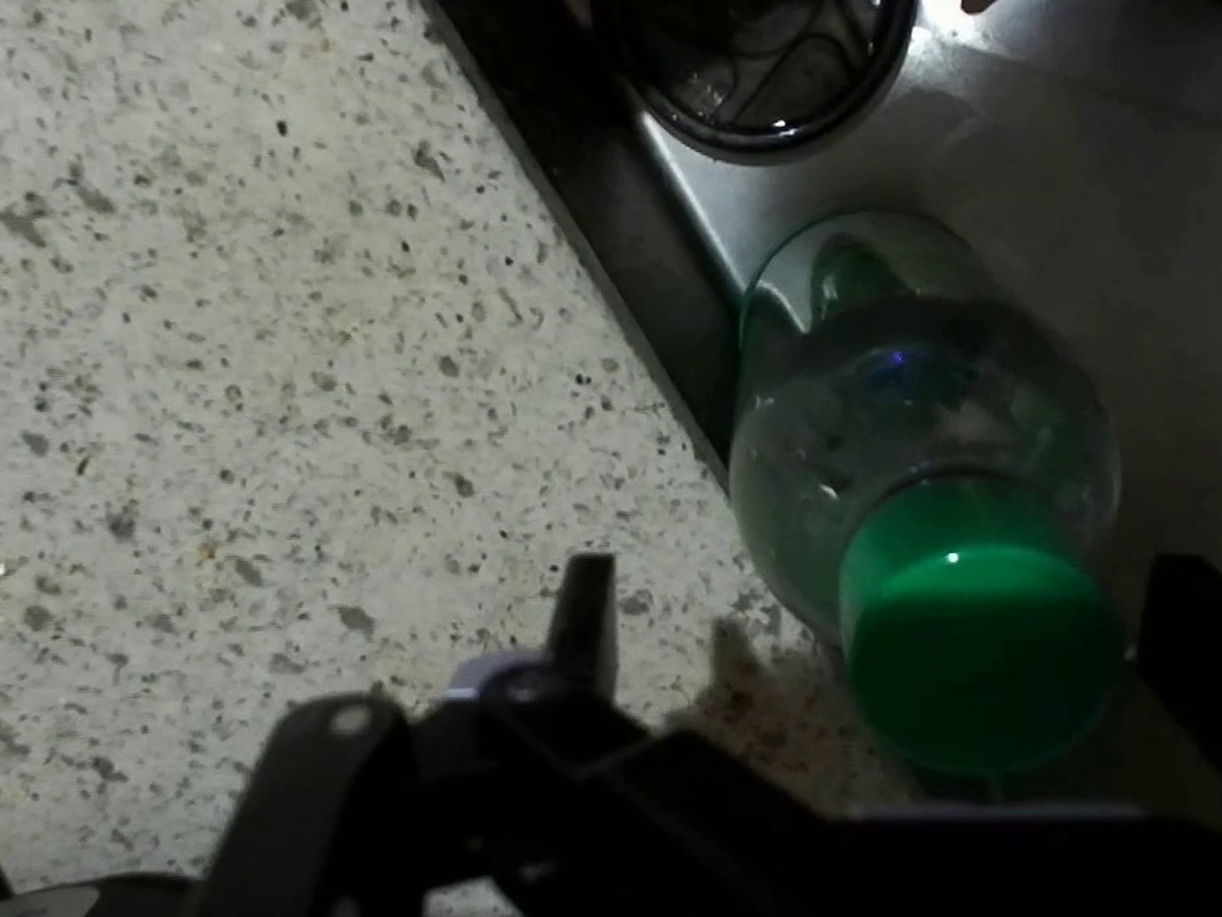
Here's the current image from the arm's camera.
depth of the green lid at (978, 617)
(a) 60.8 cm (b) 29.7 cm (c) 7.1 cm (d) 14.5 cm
(d)
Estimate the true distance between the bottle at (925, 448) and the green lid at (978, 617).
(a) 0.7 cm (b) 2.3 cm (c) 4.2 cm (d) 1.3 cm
(c)
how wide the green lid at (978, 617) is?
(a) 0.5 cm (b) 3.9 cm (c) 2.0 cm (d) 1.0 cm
(b)
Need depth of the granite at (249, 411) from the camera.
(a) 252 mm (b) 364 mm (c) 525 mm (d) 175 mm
(a)
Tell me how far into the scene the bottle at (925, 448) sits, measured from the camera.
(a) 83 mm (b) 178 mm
(b)
